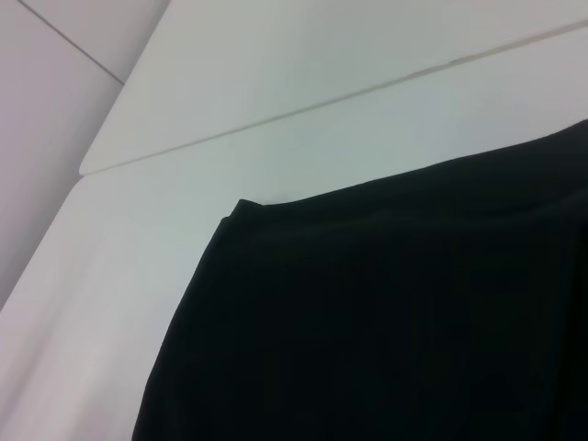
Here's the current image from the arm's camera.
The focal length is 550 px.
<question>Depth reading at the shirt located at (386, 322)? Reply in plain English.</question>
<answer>Looking through the camera, the shirt located at (386, 322) is about 286 mm away.</answer>
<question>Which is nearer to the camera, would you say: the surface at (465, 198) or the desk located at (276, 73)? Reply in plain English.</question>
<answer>Depth-wise, of the surface at (465, 198) and the desk located at (276, 73), the nearer is the surface at (465, 198).</answer>
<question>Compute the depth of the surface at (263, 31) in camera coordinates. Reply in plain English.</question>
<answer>The range from the camera to the surface at (263, 31) is 626 mm.</answer>
